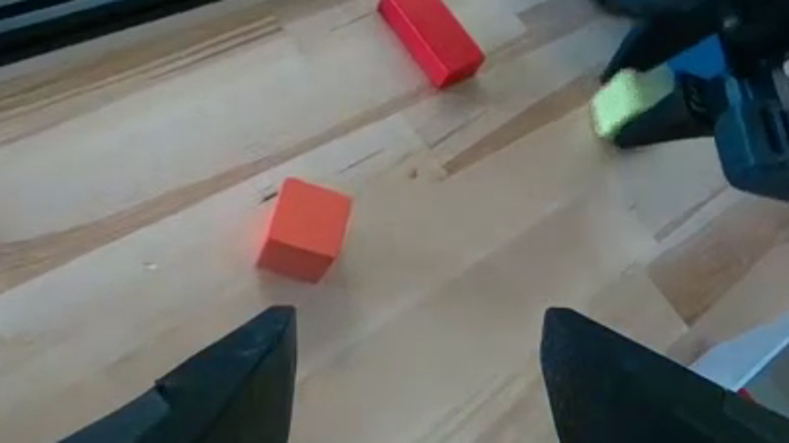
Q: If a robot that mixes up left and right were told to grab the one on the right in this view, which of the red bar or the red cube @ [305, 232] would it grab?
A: the red cube
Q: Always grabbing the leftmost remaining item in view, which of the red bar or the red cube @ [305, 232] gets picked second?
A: the red bar
